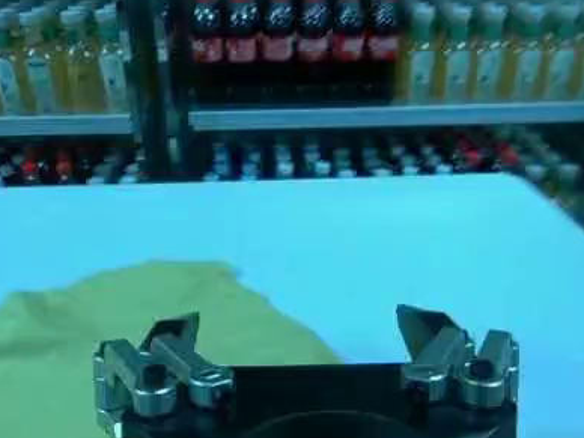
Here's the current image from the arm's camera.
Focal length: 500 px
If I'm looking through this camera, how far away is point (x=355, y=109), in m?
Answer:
1.077 m
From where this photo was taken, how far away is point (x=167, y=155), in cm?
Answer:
103.0 cm
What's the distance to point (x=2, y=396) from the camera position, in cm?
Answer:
30.3 cm
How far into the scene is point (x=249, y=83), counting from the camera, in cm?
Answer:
109.2 cm
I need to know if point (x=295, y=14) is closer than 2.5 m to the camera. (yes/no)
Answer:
yes
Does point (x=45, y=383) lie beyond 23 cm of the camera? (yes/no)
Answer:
yes
